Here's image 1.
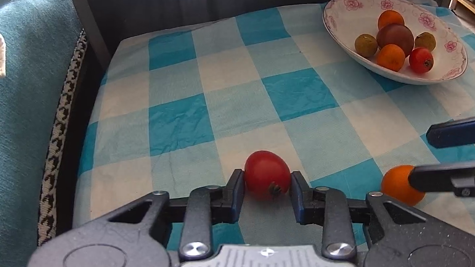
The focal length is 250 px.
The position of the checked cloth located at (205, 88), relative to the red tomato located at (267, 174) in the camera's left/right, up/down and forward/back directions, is 6 centimetres left, 6 centimetres up and 9 centimetres forward.
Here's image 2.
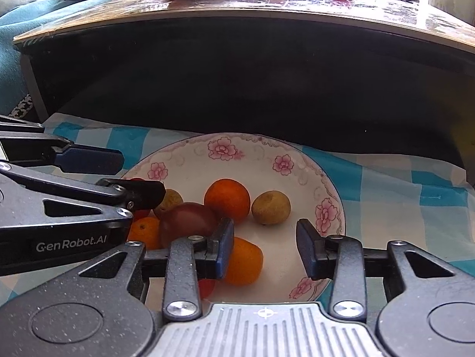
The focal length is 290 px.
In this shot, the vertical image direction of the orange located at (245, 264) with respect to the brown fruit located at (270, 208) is down.
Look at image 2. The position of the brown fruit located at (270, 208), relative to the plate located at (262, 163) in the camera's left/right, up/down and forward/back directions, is 1 centimetre right, 3 centimetres down and 5 centimetres back.
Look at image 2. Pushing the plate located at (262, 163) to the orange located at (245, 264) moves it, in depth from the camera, closer
